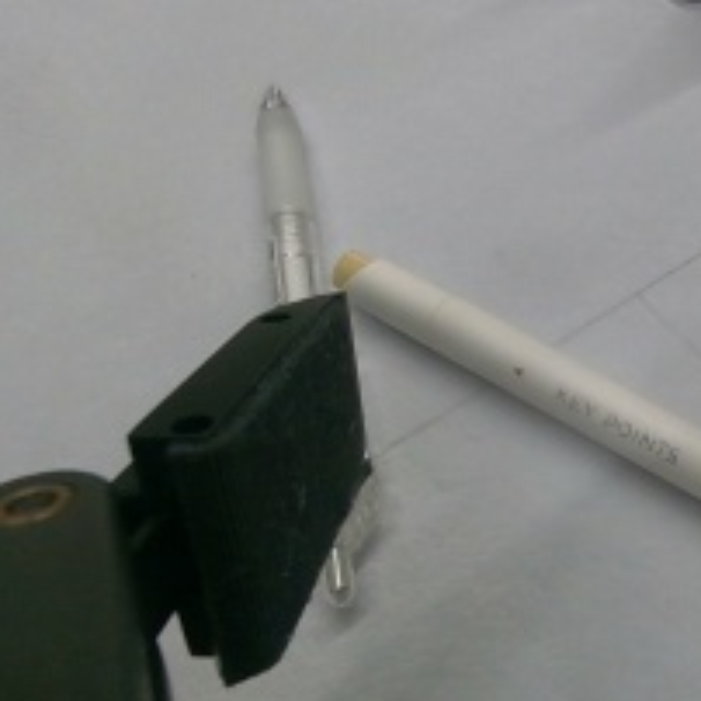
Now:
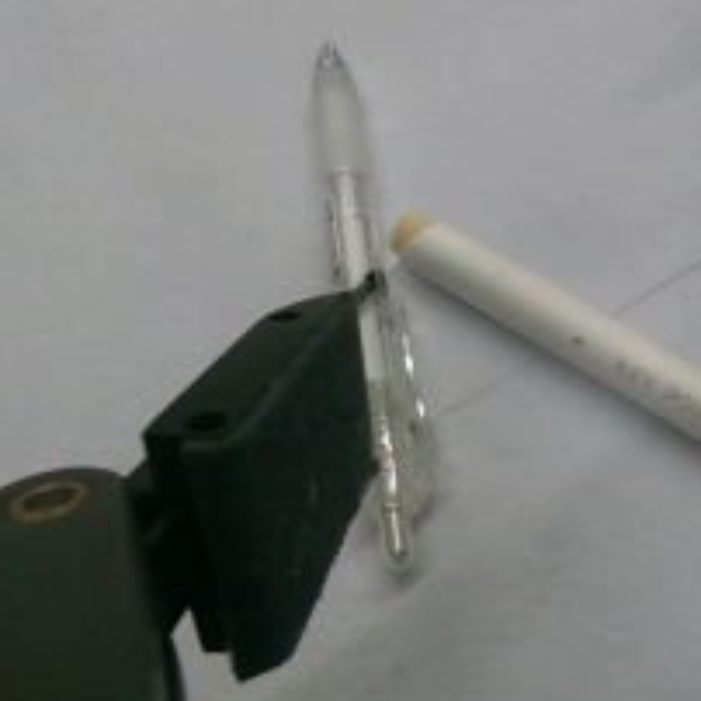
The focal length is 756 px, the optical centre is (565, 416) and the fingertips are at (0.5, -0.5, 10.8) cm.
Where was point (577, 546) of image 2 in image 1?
[522, 576]
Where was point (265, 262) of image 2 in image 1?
[209, 302]
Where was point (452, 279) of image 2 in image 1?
[395, 314]
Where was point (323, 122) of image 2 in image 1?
[268, 162]
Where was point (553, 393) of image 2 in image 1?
[495, 424]
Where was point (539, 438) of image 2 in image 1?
[483, 470]
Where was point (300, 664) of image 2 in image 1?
[262, 691]
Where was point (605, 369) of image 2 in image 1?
[546, 398]
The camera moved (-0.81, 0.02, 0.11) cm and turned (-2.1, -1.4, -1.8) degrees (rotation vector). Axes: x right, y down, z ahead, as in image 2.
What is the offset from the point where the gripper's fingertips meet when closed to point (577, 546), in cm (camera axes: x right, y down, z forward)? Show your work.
Match in image 1: (522, 576)
Lens distortion: small
Without the rotation = (522, 576) rotated by (2.1, 1.4, 1.8) degrees = (536, 546)
Disparity in x = 536 - 577 = -41 px
Pixels from centre = 536 - 565 = -29 px
Depth = (focal length * move right - pixels from centre * move ahead) / disparity = (756 * (-0.81) - (-29) * 0.11) / (-41) = (-612.36 - (-3.19)) / (-41) = -609.17 / (-41) = 14.9 cm
Right of the camera = (x - centre x) * depth / focal length = (577 - 565) * 14.9 / 756 = 0.2 cm
Down from the camera = (y - centre y) * depth / focal length = (546 - 416) * 14.9 / 756 = 2.6 cm
Offset = (right, down, depth) - fingertips = (0.2, 2.6, 14.9) - (0.5, -0.5, 10.8) = (-0.3, 3.1, 4.1) cm
Between the fingers? no
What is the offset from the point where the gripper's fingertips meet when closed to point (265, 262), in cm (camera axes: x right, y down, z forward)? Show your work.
Match in image 1: (209, 302)
Lens distortion: small
Without the rotation = (209, 302) rotated by (2.1, 1.4, 1.8) degrees = (233, 264)
Disparity in x = 233 - 265 = -32 px
Pixels from centre = 233 - 565 = -332 px
Depth = (focal length * move right - pixels from centre * move ahead) / disparity = (756 * (-0.81) - (-332) * 0.11) / (-32) = (-612.36 - (-36.52)) / (-32) = -575.84 / (-32) = 18.0 cm
Right of the camera = (x - centre x) * depth / focal length = (265 - 565) * 18.0 / 756 = -7.1 cm
Down from the camera = (y - centre y) * depth / focal length = (262 - 416) * 18.0 / 756 = -3.7 cm
Offset = (right, down, depth) - fingertips = (-7.1, -3.7, 18.0) - (0.5, -0.5, 10.8) = (-7.6, -3.2, 7.2) cm
Between the fingers? no
